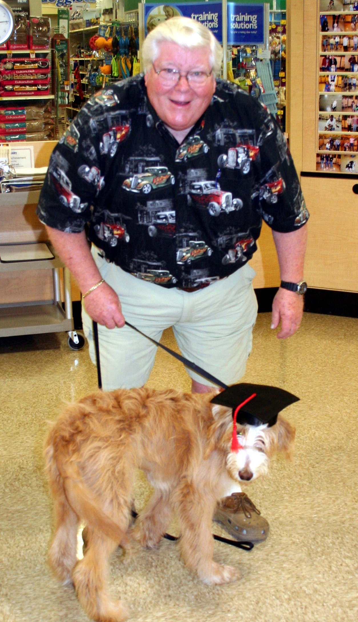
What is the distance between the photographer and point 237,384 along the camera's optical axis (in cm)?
170

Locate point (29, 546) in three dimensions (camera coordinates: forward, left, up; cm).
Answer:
(210, 49, -77)

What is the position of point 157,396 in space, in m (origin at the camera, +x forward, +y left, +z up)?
(1.78, 0.06, -0.24)

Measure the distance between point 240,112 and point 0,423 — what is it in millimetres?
1878

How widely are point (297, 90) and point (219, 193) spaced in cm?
247

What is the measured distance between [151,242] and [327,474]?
50.0 inches

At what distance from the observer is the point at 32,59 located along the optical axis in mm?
4517

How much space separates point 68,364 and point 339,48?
245 cm

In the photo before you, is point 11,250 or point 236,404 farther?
point 11,250

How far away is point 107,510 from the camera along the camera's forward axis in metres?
1.66

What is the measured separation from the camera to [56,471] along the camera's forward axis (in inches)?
67.6

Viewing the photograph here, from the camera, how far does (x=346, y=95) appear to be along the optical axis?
3811 millimetres

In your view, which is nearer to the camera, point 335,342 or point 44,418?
point 44,418

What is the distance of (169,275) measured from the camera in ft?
5.94

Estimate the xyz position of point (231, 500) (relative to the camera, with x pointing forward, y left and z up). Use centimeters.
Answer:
(217, -18, -65)

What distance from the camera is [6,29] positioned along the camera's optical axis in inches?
169

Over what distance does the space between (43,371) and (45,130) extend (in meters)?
2.09

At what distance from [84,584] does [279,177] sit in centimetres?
123

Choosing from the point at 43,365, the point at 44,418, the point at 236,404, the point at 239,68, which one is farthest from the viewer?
the point at 239,68

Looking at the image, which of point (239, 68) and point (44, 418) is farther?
point (239, 68)

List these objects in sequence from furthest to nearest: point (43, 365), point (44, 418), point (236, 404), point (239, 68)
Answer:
point (239, 68) → point (43, 365) → point (44, 418) → point (236, 404)

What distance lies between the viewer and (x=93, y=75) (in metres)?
5.76

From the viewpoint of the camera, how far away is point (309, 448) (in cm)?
266
